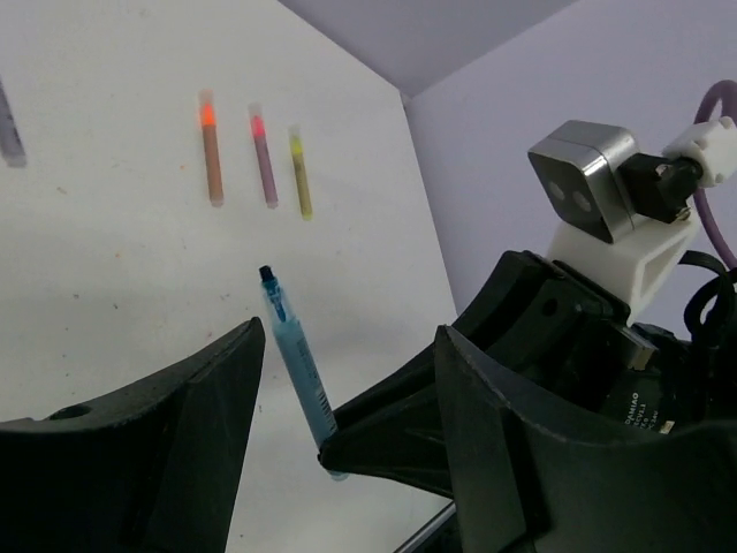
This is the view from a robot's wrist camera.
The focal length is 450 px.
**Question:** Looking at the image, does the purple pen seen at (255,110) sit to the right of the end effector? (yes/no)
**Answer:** no

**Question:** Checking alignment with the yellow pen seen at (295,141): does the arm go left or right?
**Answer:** left

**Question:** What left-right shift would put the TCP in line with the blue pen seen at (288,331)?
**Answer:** left: 23 millimetres

